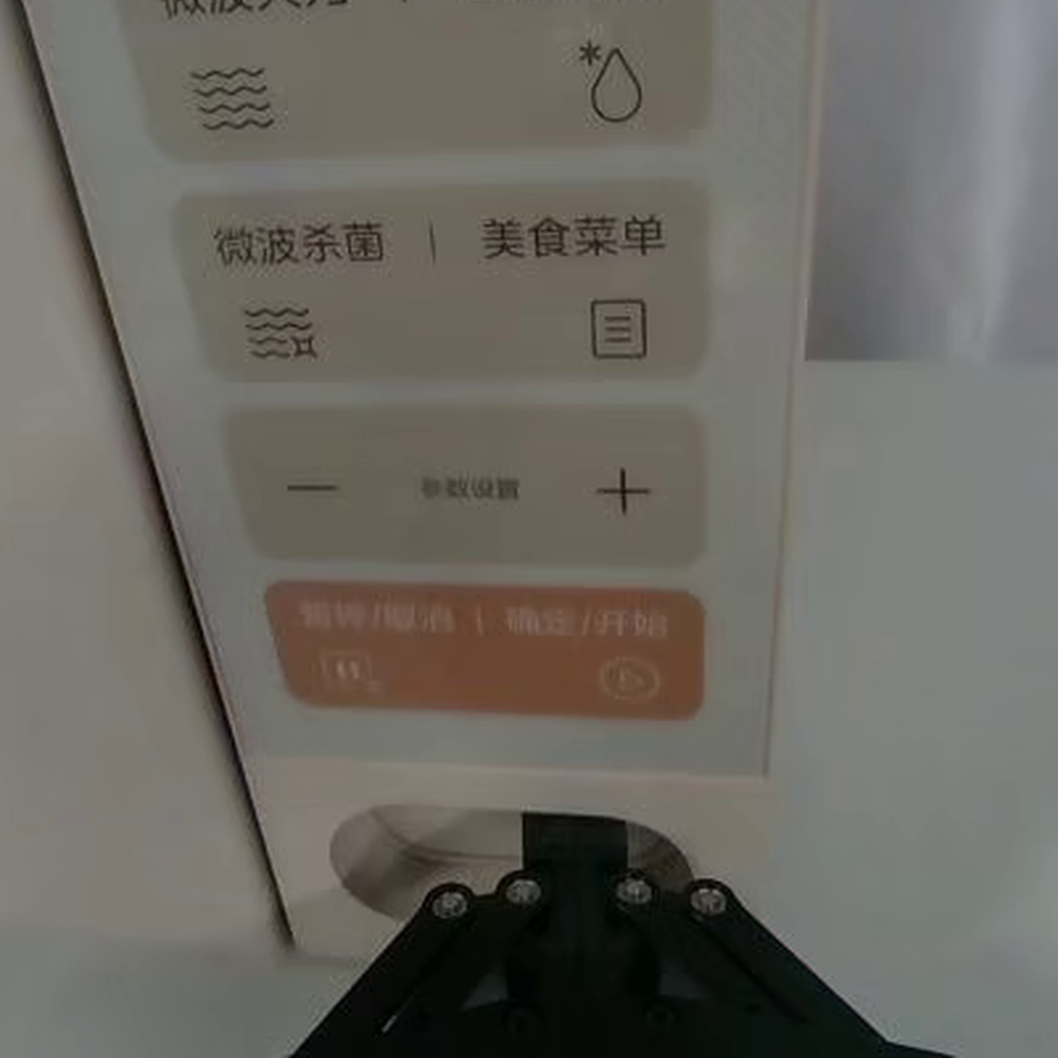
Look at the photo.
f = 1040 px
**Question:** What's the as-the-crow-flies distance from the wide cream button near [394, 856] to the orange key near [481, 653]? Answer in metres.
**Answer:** 0.050 metres

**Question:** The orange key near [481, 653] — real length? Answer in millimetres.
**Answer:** 58 millimetres

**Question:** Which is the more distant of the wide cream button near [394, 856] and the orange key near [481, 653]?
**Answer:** The wide cream button

